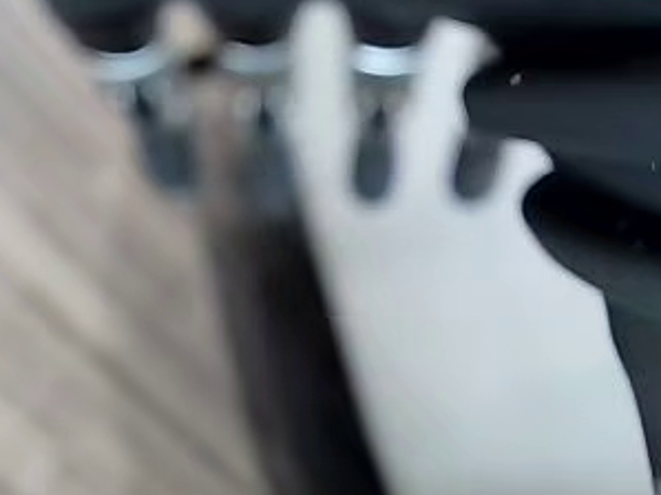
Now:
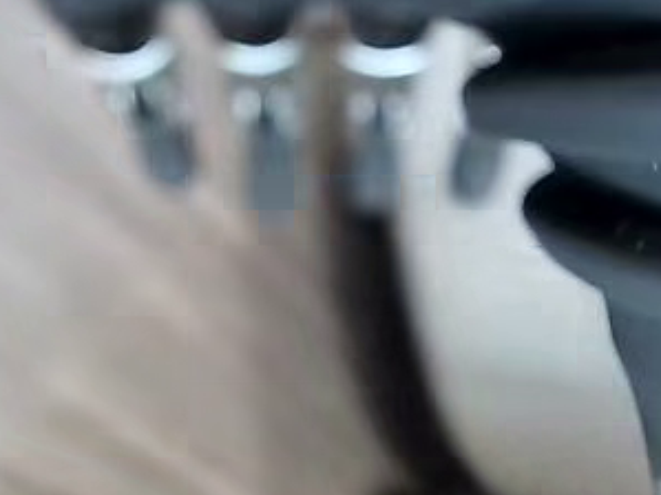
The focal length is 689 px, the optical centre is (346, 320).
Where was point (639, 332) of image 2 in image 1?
on the gripper
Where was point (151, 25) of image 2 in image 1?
on the gripper
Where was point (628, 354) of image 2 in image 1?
on the gripper
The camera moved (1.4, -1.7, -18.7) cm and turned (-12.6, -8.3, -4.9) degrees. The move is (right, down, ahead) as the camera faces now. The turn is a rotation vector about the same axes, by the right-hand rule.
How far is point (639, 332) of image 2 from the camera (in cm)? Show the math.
Match in image 1: it moves with the camera, so can't triangulate
Depth ≈ 8.1 cm
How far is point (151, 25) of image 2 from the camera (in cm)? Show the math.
Match in image 1: it moves with the camera, so can't triangulate
Depth ≈ 10.1 cm
